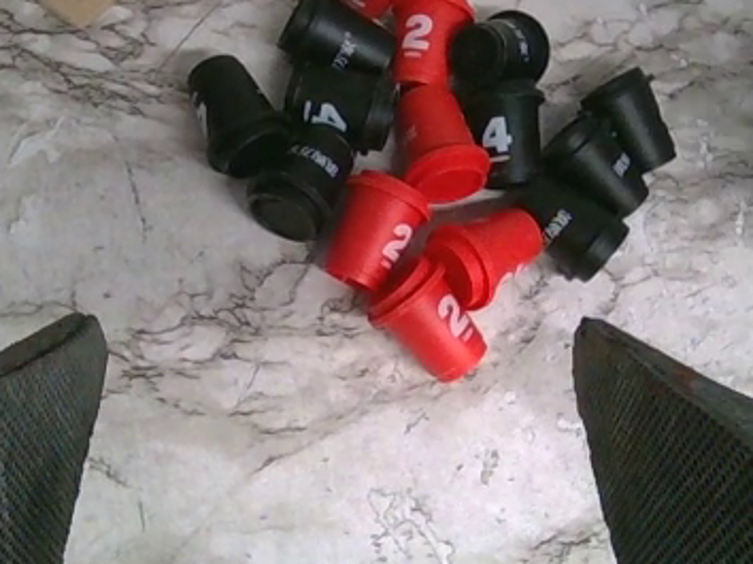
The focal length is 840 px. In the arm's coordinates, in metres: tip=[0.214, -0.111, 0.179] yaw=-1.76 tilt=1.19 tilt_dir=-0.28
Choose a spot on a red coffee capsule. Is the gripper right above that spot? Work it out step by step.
Red coffee capsule: pixel (383, 213)
Where the gripper would land: (227, 417)
Error right in the picture: about 0.054 m
Error up in the picture: about 0.074 m
Picture right, in the arm's axes = (cos(yaw), sin(yaw)) = (cos(-1.76), sin(-1.76)) = (-0.188, -0.982)
Picture up, in the arm's axes = (-sin(yaw), cos(yaw)) = (0.982, -0.188)
Move = error right * picture right + error up * picture up = 0.054 * (-0.188, -0.982) + 0.074 * (0.982, -0.188) = (0.063, -0.067) m
Goal = tip + move = (0.214, -0.111) + (0.063, -0.067) = (0.277, -0.178) m
Distance to move = sqrt(0.063^2 + (-0.067)^2) = 0.092 m
Lined up (within 0.02 m)? 0.092 >= 0.02, so no
